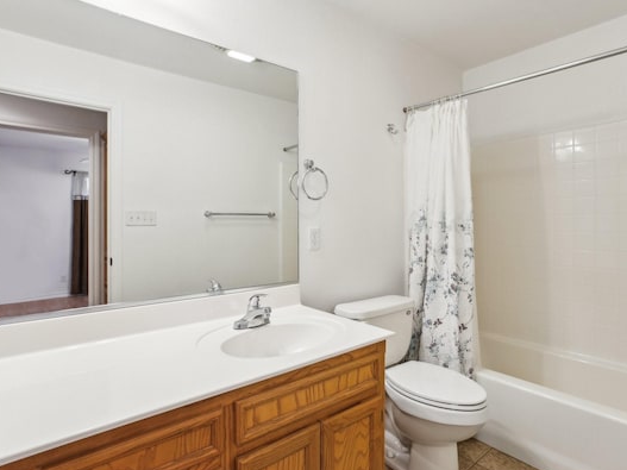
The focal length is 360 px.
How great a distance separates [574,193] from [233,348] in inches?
88.9

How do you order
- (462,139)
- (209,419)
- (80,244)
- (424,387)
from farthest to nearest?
(462,139), (424,387), (80,244), (209,419)

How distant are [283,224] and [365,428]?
918 mm

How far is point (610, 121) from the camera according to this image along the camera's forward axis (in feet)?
6.87

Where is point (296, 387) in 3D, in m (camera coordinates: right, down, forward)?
(-0.05, 0.43, 1.01)

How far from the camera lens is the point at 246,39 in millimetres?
1568

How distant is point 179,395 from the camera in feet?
2.64

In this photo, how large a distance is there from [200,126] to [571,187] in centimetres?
225

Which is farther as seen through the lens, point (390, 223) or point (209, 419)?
point (390, 223)

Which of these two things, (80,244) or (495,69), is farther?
(495,69)

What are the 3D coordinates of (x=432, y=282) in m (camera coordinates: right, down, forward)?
(0.67, 0.27, 1.99)

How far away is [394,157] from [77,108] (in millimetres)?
1609

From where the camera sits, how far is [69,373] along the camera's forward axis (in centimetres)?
93

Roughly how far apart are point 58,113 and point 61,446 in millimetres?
995

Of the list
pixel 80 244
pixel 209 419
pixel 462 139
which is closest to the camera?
pixel 209 419

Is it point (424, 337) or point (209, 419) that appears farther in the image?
point (424, 337)

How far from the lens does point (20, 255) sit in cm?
109

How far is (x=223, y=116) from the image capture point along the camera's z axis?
1533 millimetres

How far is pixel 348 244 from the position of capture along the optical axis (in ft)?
6.34

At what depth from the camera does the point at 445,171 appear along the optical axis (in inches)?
76.4

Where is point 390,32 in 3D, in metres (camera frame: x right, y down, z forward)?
(0.46, -1.21, 2.13)

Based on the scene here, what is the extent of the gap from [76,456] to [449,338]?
1687mm

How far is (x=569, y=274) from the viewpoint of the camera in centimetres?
226
